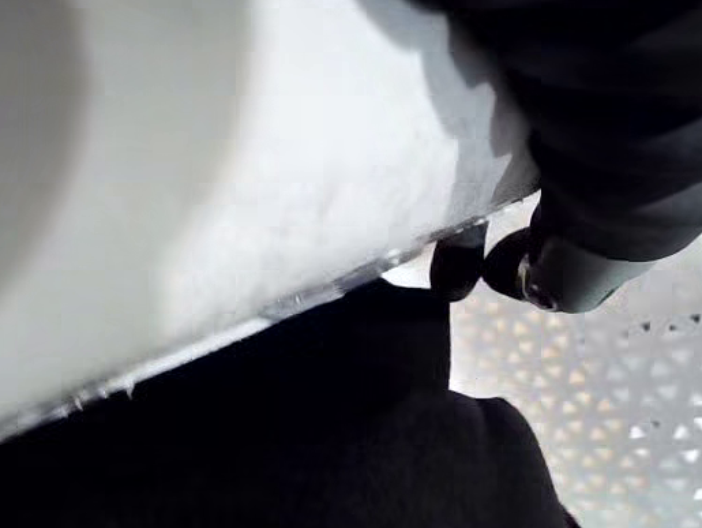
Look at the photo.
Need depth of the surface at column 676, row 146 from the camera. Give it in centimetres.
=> 5.8 cm
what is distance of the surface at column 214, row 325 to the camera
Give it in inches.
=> 2.6 in
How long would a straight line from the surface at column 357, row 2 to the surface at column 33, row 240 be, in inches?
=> 1.9 in
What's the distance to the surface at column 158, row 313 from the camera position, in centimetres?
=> 5.6 cm
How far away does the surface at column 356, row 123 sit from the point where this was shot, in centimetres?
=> 6.1 cm
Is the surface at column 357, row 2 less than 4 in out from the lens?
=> Yes
